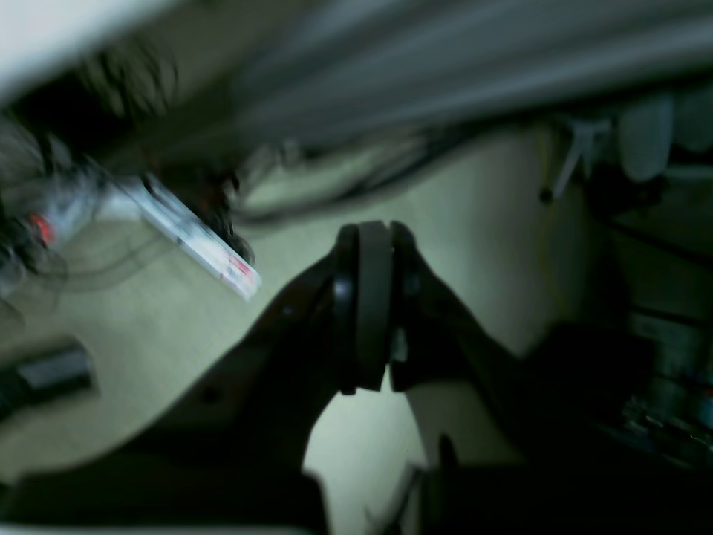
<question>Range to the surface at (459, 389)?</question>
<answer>about 70 mm</answer>
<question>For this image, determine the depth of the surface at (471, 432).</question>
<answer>about 66 mm</answer>
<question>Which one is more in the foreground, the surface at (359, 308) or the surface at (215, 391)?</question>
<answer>the surface at (215, 391)</answer>
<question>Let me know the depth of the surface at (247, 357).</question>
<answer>about 70 mm</answer>
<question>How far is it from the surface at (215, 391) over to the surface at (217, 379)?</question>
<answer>about 3 mm</answer>
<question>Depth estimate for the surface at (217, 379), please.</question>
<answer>about 65 mm</answer>
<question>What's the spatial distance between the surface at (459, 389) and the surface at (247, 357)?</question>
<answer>about 37 mm</answer>
